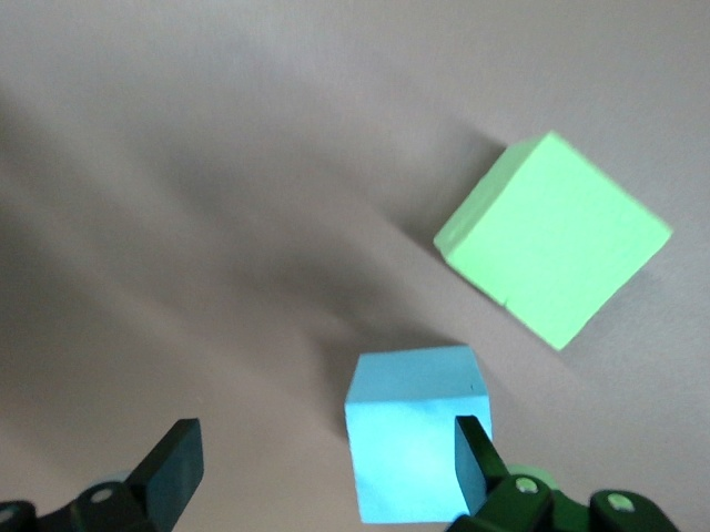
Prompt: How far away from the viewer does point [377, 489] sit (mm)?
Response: 186 millimeters

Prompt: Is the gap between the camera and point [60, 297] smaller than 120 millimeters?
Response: no

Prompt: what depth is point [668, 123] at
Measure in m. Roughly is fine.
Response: 0.20 meters

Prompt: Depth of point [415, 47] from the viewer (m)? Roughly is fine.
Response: 0.21 meters

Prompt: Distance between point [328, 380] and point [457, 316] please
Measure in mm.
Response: 81 millimeters

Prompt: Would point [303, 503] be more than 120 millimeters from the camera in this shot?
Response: yes

